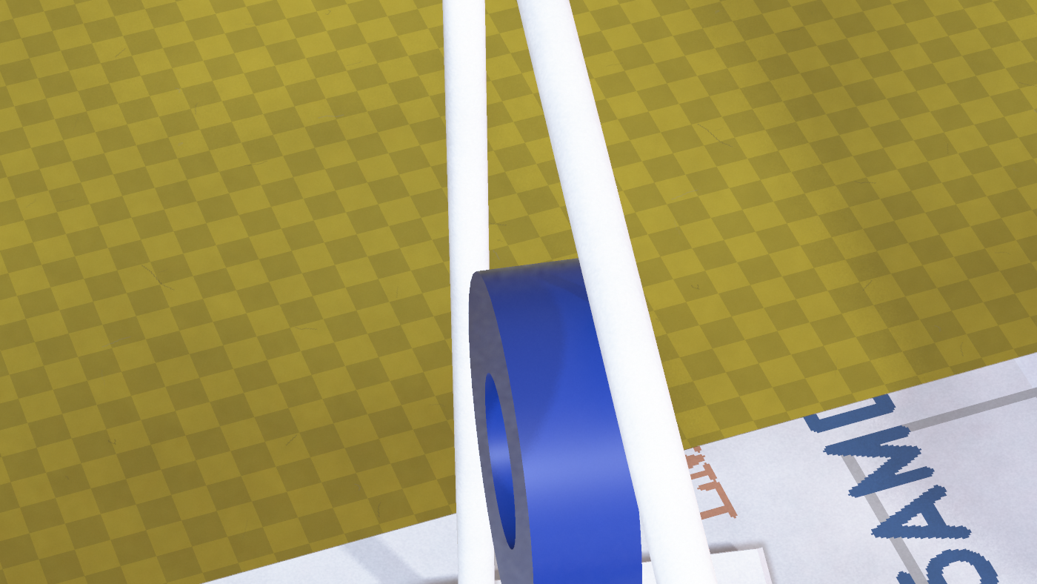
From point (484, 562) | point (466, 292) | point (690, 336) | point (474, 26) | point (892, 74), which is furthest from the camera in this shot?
point (892, 74)

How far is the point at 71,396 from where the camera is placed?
2066 millimetres

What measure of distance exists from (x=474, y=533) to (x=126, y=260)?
1.23 metres

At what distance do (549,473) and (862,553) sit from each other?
0.39 m

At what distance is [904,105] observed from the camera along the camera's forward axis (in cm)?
223.6

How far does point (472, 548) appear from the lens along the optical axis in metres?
0.94

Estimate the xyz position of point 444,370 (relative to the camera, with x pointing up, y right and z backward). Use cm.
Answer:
(-4.4, -4.2, -207.9)

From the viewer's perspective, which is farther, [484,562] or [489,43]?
[489,43]

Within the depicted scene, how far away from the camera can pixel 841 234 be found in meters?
2.16

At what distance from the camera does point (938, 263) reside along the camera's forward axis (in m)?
2.14

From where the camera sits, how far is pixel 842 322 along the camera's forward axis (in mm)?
2104

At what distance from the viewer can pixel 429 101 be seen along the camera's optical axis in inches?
88.22

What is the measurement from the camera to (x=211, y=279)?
6.995 ft

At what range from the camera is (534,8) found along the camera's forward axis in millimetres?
668

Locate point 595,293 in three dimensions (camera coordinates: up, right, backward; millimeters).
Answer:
(0, 13, -617)

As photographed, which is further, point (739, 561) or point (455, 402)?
point (739, 561)

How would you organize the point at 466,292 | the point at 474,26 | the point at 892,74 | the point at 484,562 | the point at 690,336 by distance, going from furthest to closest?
the point at 892,74
the point at 690,336
the point at 484,562
the point at 466,292
the point at 474,26

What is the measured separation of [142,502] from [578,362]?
1.40 metres

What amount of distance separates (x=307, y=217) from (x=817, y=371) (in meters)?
0.32

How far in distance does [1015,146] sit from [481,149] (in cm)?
139.6

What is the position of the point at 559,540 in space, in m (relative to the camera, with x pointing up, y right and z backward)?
(-0.042, 0.007, -0.627)

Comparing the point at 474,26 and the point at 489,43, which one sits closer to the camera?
the point at 474,26
